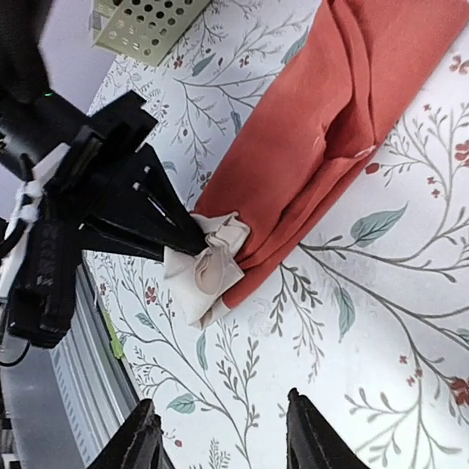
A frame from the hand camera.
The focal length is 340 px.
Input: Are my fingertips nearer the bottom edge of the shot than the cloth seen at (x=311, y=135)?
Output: yes
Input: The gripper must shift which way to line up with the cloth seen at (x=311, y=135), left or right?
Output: right
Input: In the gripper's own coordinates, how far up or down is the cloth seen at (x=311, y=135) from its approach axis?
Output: up by 6.3 centimetres
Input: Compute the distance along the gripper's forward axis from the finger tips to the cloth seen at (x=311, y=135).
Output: around 11.7 centimetres
